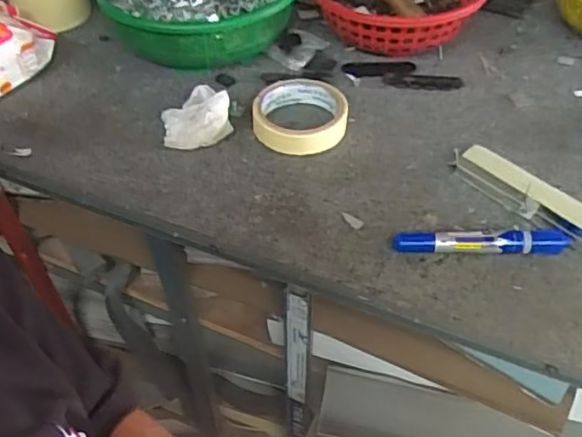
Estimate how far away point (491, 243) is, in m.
0.492
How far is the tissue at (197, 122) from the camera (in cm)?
59.3
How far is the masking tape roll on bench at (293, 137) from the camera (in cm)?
60.4
